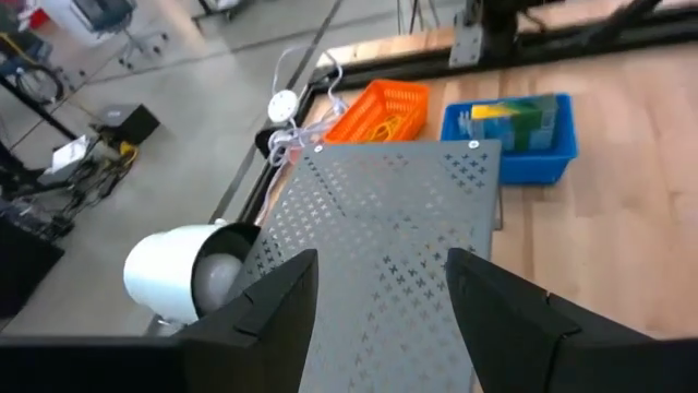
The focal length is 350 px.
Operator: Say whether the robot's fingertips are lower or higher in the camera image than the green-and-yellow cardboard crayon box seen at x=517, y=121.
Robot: lower
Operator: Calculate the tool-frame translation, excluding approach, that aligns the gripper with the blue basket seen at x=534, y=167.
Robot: right: 19.9 centimetres, then down: 4.8 centimetres
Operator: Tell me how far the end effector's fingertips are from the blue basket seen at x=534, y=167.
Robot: 36.1 centimetres
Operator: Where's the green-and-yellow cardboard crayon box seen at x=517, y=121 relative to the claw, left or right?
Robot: right
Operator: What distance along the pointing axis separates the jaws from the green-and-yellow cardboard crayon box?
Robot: 34.0 centimetres
